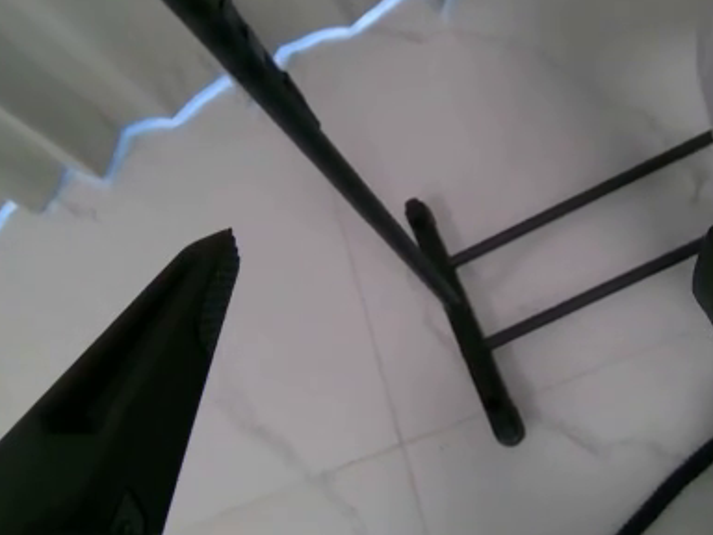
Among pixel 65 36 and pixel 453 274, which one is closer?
pixel 453 274

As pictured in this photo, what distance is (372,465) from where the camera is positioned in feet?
2.789

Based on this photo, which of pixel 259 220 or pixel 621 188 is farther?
pixel 259 220

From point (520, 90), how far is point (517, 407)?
53.0cm

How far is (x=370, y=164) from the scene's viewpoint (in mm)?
1058

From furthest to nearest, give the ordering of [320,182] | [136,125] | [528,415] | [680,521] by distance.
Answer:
[136,125] > [320,182] > [528,415] > [680,521]

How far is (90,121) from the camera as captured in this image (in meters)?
1.281

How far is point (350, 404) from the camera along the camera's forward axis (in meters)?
0.902

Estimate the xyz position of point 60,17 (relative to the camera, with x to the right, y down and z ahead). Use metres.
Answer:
(-0.507, -0.432, 1.088)

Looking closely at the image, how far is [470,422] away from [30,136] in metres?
1.002

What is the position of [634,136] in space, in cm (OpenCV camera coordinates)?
(42.2, -19.9, 87.4)

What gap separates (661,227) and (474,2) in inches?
22.74

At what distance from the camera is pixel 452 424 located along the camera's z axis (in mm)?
826

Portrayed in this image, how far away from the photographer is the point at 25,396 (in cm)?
118.1

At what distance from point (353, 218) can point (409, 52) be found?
0.352 metres

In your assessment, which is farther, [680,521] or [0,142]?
[0,142]

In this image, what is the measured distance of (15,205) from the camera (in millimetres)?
1402

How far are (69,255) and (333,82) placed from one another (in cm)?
64.1

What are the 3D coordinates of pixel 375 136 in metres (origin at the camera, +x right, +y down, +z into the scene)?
(0.038, -0.234, 1.082)

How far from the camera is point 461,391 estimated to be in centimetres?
83.8

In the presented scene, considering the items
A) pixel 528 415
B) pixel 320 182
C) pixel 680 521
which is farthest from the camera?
pixel 320 182

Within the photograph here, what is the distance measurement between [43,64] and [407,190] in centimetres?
72.0

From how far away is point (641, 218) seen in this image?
0.822 metres
